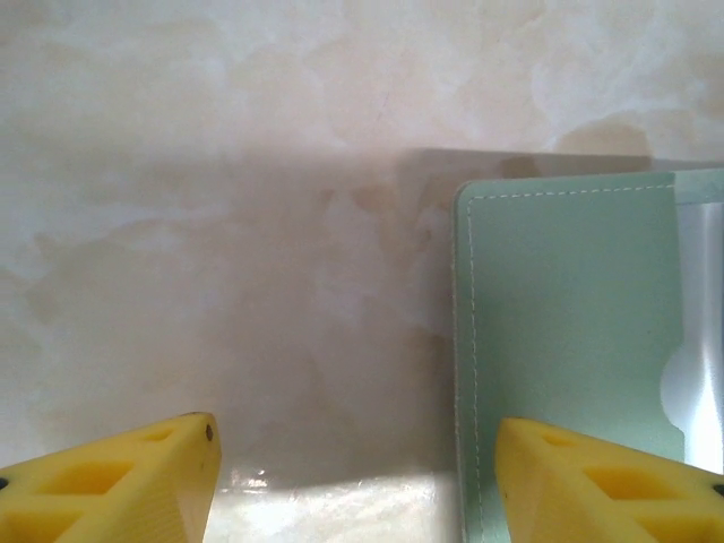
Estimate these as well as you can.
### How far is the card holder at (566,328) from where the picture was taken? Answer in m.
0.104 metres

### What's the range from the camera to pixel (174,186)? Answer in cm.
9.9 centimetres

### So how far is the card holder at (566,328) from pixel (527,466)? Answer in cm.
3.8 centimetres

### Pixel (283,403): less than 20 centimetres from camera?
yes

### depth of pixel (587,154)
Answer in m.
0.109 metres

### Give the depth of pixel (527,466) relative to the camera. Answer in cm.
7.9 centimetres

